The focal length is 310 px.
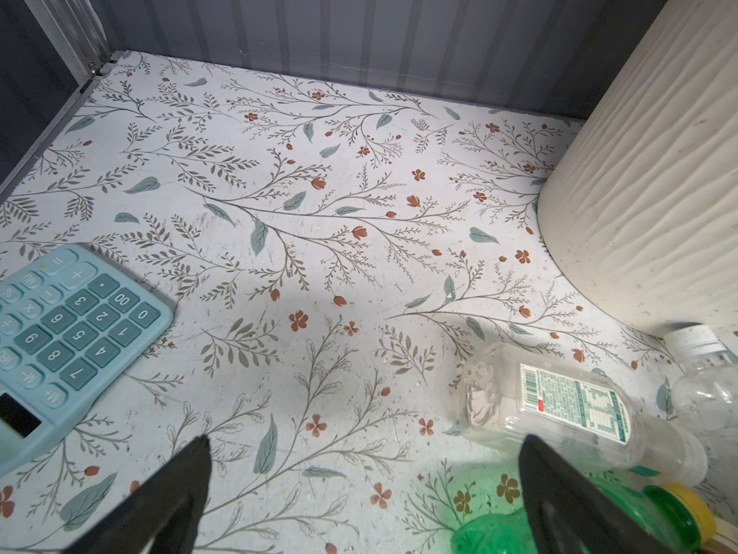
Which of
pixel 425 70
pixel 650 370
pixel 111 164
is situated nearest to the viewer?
pixel 650 370

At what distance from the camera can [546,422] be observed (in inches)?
7.38

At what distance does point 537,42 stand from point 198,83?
0.440 meters

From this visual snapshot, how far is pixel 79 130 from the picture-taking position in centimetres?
32.9

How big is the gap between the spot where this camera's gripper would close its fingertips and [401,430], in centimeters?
15.4

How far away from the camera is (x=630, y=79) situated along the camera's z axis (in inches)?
9.66

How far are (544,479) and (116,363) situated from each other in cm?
25.9

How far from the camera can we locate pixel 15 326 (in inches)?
8.34

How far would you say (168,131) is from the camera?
1.133ft

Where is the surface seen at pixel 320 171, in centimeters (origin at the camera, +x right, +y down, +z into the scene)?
(-5.4, -11.0, 34.6)

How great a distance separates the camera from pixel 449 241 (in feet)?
1.064

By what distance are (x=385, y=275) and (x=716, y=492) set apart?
0.983 ft

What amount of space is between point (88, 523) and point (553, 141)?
576 mm

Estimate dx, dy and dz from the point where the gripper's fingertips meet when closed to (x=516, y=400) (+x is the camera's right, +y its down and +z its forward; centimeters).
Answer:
(9.1, 1.8, 9.4)

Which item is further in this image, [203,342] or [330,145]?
[330,145]

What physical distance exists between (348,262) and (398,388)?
0.380 feet

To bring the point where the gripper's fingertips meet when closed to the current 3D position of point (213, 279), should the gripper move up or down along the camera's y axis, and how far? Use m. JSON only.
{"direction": "up", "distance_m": 0.049}

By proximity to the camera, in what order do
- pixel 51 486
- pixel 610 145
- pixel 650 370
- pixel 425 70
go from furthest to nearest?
1. pixel 425 70
2. pixel 650 370
3. pixel 610 145
4. pixel 51 486

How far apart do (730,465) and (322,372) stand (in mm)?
334

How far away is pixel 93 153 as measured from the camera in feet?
1.044

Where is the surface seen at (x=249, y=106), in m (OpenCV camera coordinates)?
(-0.148, -0.197, 0.382)

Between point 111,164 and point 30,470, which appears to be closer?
point 30,470

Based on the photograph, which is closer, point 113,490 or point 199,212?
point 113,490

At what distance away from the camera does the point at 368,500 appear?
21.1 centimetres

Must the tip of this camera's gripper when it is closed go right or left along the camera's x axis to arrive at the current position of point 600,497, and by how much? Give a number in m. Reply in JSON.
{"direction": "right", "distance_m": 0.054}

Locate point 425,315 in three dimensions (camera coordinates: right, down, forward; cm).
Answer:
(5.0, 3.2, 28.2)

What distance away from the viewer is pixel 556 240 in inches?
12.61
